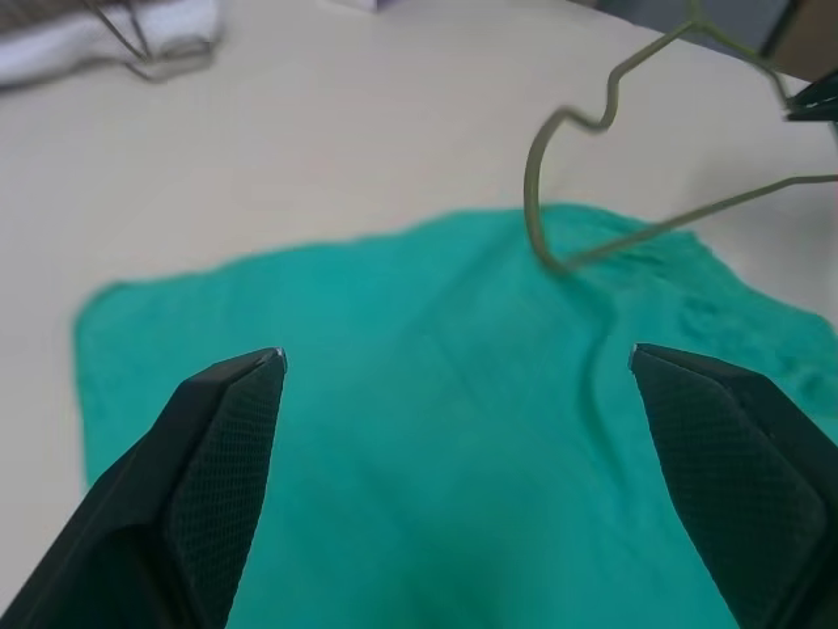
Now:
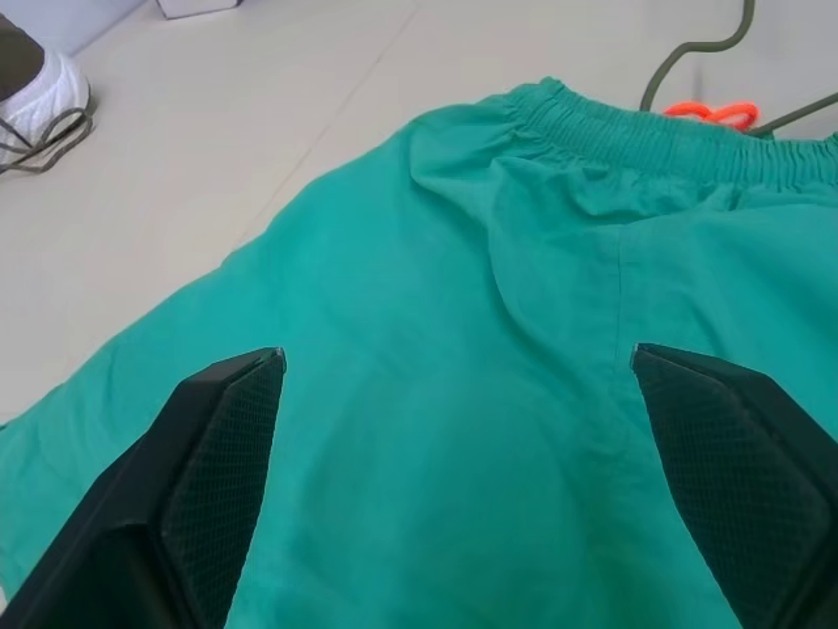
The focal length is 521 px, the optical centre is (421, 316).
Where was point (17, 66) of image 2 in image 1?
out of view
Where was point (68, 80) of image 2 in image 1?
[208, 13]
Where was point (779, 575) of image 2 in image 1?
on the gripper
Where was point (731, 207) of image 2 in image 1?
hidden
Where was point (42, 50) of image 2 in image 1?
out of view
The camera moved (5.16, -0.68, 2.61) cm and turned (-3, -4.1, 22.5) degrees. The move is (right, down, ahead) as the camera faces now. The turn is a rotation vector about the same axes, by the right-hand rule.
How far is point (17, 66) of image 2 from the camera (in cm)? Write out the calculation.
Match in image 1: out of view, so can't triangulate
Depth ≈ 44.2 cm
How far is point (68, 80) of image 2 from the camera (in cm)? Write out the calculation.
Match in image 1: (208, 13)
Lens distortion: small
With the camera's turn undone = (208, 13) rotated by (3, 4.1, -22.5) degrees = (141, 85)
Disparity in x = 141 − 68 = 73 px
Pixels from centre = 141 − 421 = -280 px
Depth = (focal length × move right − pixels from centre × move ahead) / disparity = (521 × 5.16 − (-280) × 2.61) / 73 = (2688.36 − (-730.8)) / 73 = 3419.16 / 73 = 46.8 cm
